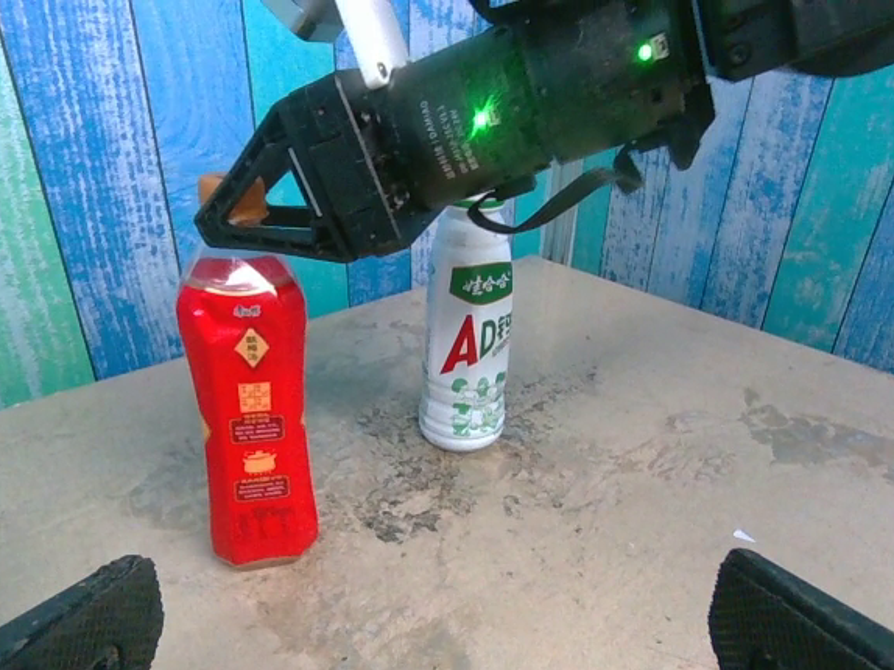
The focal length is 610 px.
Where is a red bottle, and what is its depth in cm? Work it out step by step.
Pixel: (249, 413)
Endpoints: (200, 410), (304, 398)
Size in the image = sqrt((304 - 200)^2 + (410 - 398)^2) = 105 px
Actual size ≈ 5.1 cm
Distance = focal length * actual size / size in the image = 610 * 5.1 / 105 = 29.6 cm
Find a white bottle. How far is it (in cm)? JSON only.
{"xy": [472, 335], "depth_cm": 41.4}
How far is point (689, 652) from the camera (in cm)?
31.6
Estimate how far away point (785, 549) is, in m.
0.383
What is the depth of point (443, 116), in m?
0.220
